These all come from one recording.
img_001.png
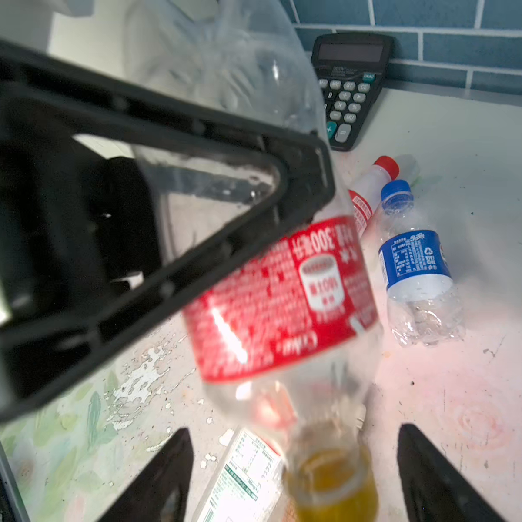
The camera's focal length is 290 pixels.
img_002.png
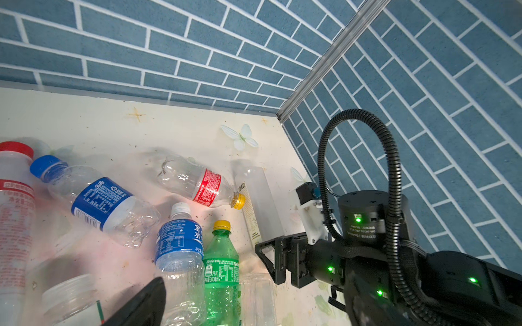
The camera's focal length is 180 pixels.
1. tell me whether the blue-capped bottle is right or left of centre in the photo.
left
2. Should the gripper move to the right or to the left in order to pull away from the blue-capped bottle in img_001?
left
